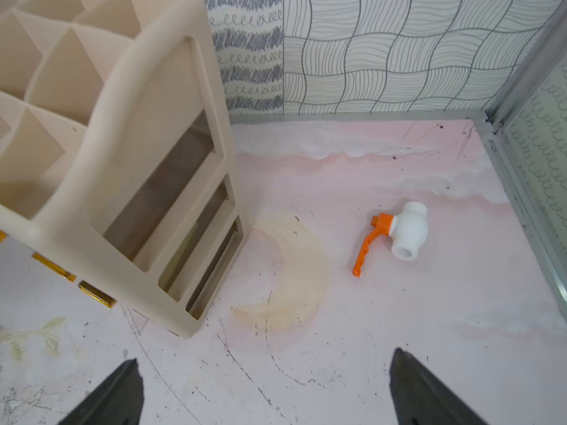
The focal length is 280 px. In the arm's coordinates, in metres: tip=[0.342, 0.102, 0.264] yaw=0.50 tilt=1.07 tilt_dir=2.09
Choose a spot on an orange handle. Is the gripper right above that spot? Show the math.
Orange handle: pixel (384, 224)
Going straight down, the gripper lands at: (274, 407)
Gap right in the picture ≈ 0.148 m
Gap up in the picture ≈ 0.190 m
Picture right, in the arm's axes = (cos(yaw), sin(yaw)) = (cos(0.50), sin(0.50)) = (0.878, 0.479)
Picture up, in the arm's axes = (-sin(yaw), cos(yaw)) = (-0.479, 0.878)
Move = gap right · picture right + gap up · picture up = 0.148 · (0.878, 0.479) + 0.190 · (-0.479, 0.878) = (0.039, 0.238) m
Goal = tip + move = (0.342, 0.102) + (0.039, 0.238) = (0.381, 0.340) m
Distance to move = √(0.039² + 0.238²) = 0.241 m
Lined up (within 0.02 m)? 0.241 ≥ 0.02, so no
